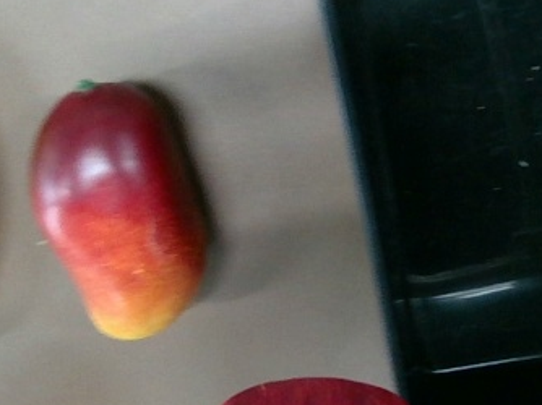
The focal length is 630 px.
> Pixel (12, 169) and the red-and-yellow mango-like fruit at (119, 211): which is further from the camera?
Pixel (12, 169)
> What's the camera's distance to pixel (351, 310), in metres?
About 0.335 m
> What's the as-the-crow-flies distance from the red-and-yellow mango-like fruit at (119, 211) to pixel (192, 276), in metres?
About 0.047 m
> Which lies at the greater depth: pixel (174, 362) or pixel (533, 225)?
Pixel (174, 362)
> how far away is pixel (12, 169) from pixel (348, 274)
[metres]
About 0.173 m
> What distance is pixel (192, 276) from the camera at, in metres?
About 0.296 m
